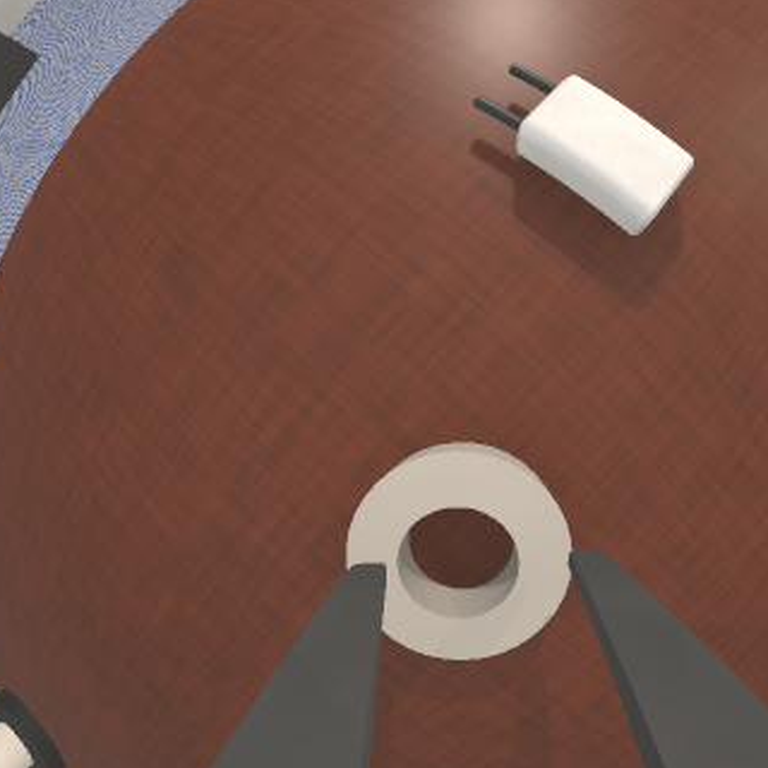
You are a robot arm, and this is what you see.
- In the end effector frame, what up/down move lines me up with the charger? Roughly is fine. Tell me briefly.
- It's 10 centimeters up.
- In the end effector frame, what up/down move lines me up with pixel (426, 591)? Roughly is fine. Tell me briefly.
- It's 3 centimeters down.
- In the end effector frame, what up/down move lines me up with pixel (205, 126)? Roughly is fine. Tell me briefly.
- It's 13 centimeters up.
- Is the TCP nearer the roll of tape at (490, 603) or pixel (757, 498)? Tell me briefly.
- The answer is the roll of tape.
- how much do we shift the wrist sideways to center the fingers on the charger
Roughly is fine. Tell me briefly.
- 3 centimeters right to line up with the charger.
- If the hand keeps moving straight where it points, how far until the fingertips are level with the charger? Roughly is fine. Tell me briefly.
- 4 centimeters from the fingertips.
